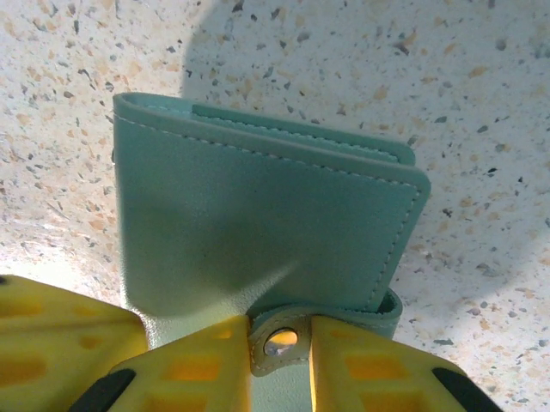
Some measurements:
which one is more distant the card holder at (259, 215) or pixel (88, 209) Pixel (88, 209) sits farther back.
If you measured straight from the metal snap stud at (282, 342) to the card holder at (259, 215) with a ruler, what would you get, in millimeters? 35 mm
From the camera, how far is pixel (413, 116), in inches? Estimated at 3.2 in.
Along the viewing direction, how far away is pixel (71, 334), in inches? Close to 2.9 in.
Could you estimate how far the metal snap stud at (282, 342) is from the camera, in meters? I'd say 0.088 m.
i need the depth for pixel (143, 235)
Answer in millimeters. Looks like 85 mm.
